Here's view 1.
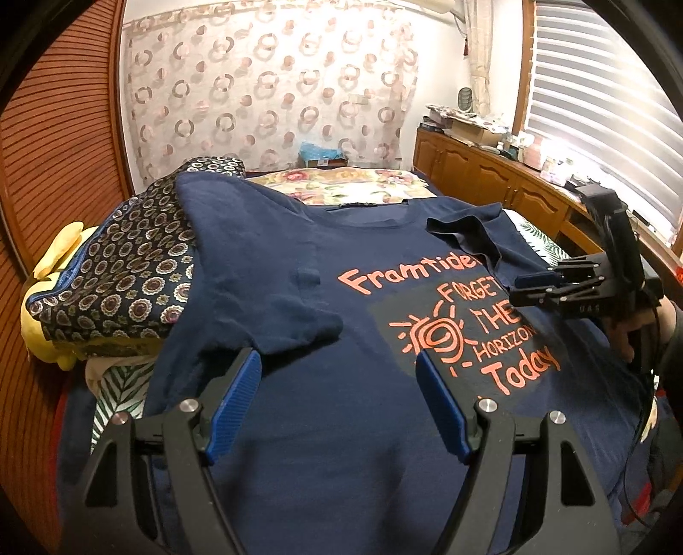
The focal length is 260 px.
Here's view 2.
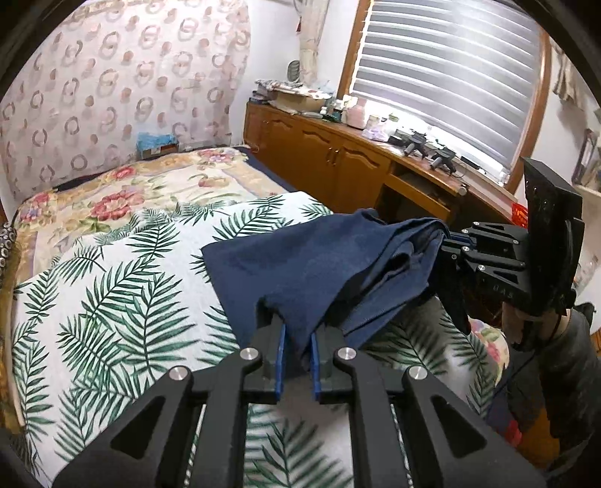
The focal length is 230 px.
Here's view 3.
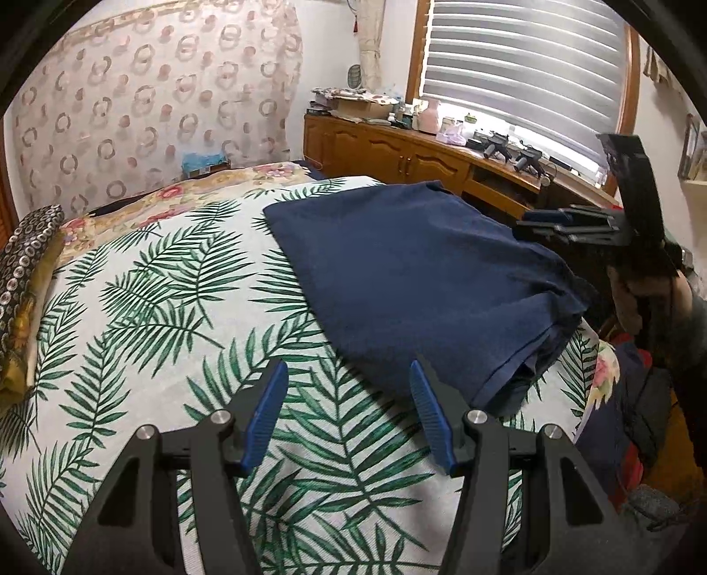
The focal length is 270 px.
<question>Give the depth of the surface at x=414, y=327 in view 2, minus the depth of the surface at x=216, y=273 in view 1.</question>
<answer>9.3 centimetres</answer>
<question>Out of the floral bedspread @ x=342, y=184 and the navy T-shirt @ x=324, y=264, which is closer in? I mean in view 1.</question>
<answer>the navy T-shirt</answer>
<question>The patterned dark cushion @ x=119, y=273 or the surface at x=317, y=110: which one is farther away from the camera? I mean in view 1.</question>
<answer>the surface at x=317, y=110</answer>
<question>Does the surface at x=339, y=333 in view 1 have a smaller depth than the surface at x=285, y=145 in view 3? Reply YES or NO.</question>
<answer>YES</answer>
